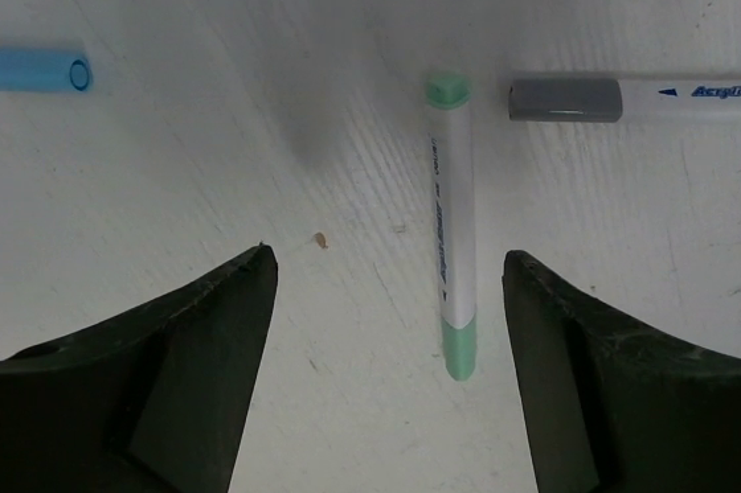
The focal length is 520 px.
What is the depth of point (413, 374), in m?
0.222
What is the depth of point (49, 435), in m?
0.058
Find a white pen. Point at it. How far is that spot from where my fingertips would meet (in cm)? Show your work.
Where the fingertips would meet: at (386, 260), depth ~ 14.9 cm
White pen: at (449, 111), depth ~ 15.5 cm
Forward = object depth - fingertip depth = 15.5 - 14.9 = 0.6 cm
Right of the fingertips ~ 1.8 cm
Down from the fingertips ~ -4.4 cm
Straight-line distance = sqrt(forward**2 + right**2 + down**2) = sqrt(0.6**2 + 1.8**2 + (-4.4)**2) = 4.8 cm
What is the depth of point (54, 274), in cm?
20.6
